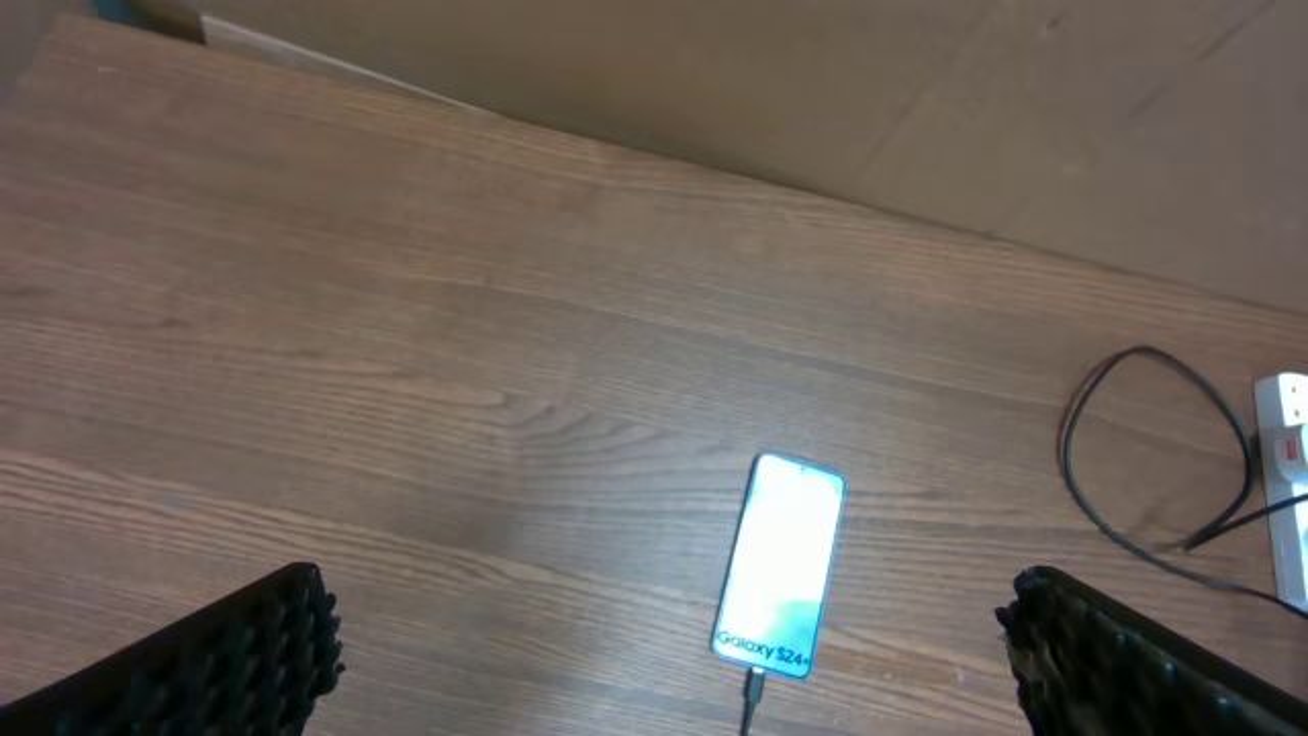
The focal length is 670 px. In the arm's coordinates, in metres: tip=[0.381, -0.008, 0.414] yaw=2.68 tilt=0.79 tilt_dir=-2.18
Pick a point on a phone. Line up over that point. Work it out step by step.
Phone: pixel (779, 573)
Where the gripper would land: (564, 596)
Offset right in the picture ≈ 0.161 m
Offset up in the picture ≈ 0.018 m
Picture right, in the arm's axes = (cos(yaw), sin(yaw)) = (cos(2.68), sin(2.68)) = (-0.895, 0.445)
Picture up, in the arm's axes = (-sin(yaw), cos(yaw)) = (-0.445, -0.895)
Move = offset right × picture right + offset up × picture up = 0.161 × (-0.895, 0.445) + 0.018 × (-0.445, -0.895) = (-0.152, 0.056) m
Goal = tip + move = (0.381, -0.008) + (-0.152, 0.056) = (0.229, 0.048) m
Length of the move = √((-0.152)² + 0.056²) = 0.162 m
Lined up before the move (within 0.02 m)? 0.162 ≥ 0.02, so no
